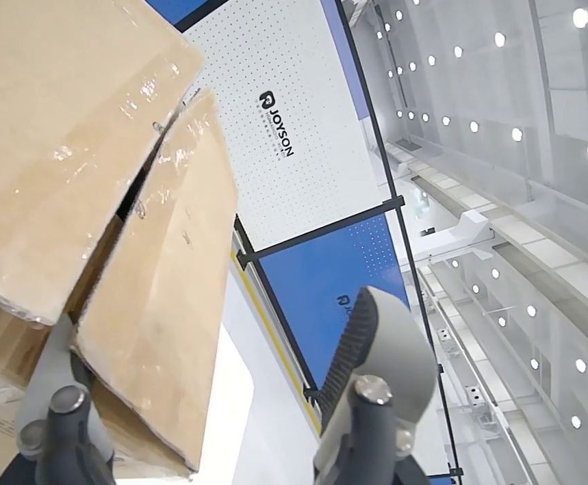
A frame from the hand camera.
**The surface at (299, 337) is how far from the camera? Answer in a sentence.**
Measured from the camera, the surface at (299, 337) is 2.97 metres away.

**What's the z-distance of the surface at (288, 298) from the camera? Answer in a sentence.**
The surface at (288, 298) appears at a camera distance of 2.85 metres.

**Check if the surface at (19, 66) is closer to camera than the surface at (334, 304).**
yes

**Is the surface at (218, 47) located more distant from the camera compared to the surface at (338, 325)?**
no

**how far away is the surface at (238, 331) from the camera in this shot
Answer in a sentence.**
Judging by eye, the surface at (238, 331) is 2.05 metres from the camera.

